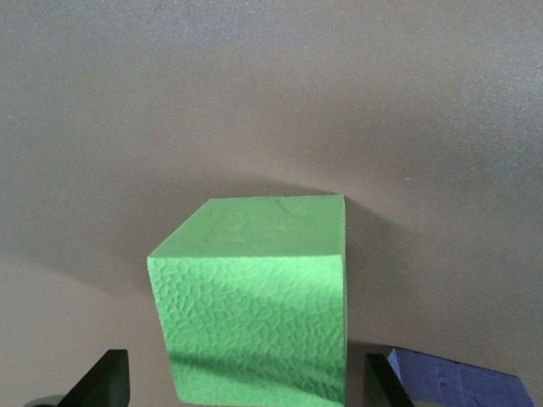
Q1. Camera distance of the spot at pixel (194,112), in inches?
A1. 6.5in

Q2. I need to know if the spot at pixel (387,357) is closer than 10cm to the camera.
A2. No

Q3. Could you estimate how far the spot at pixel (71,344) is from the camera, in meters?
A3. 0.222m

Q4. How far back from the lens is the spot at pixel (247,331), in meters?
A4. 0.126m

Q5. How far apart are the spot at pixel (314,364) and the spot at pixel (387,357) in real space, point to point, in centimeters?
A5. 8.4cm

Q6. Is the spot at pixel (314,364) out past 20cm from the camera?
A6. No

